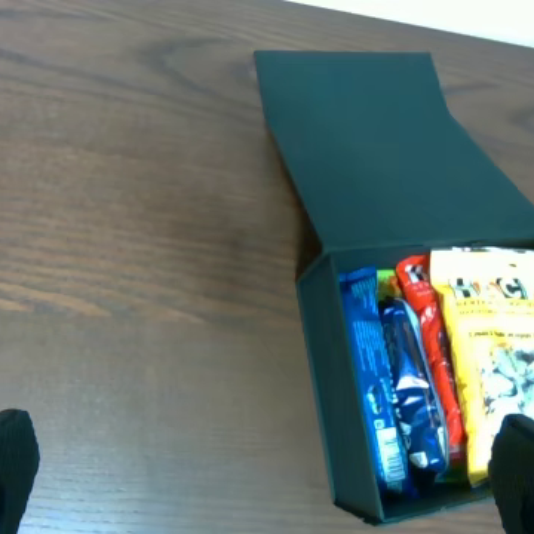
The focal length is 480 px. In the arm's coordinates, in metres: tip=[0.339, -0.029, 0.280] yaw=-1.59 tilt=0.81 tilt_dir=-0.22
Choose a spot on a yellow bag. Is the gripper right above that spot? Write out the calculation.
Yellow bag: pixel (509, 289)
Spot straight below the gripper: (179, 433)
Offset right in the picture ≈ 0.237 m
Offset up in the picture ≈ 0.106 m
Picture right, in the arm's axes = (cos(yaw), sin(yaw)) = (cos(-1.59), sin(-1.59)) = (-0.019, -1.000)
Picture up, in the arm's axes = (-sin(yaw), cos(yaw)) = (1.000, -0.019)
Move = offset right × picture right + offset up × picture up = 0.237 × (-0.019, -1.000) + 0.106 × (1.000, -0.019) = (0.101, -0.239) m
New position = tip + move = (0.339, -0.029) + (0.101, -0.239) = (0.440, -0.268) m
Length of the move = √(0.101² + (-0.239)²) = 0.259 m
Lined up (within 0.02 m)? 0.259 ≥ 0.02, so no
